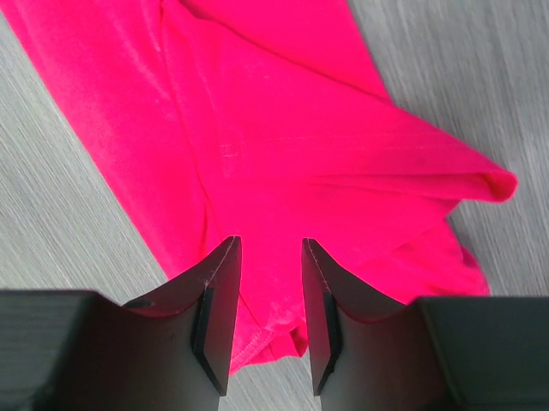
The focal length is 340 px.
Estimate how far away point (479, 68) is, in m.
0.177
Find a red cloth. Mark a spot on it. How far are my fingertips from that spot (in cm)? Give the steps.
Where the fingertips would meet: at (269, 245), depth ~ 14.9 cm
Red cloth: at (241, 117), depth ~ 20.2 cm
Forward = object depth - fingertip depth = 20.2 - 14.9 = 5.3 cm
Right of the fingertips ~ -1.8 cm
Down from the fingertips ~ -7.1 cm
Total distance = sqrt(forward**2 + right**2 + down**2) = sqrt(5.3**2 + (-1.8)**2 + (-7.1)**2) = 9.0 cm
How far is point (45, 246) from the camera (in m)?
0.283
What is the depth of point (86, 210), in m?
0.262
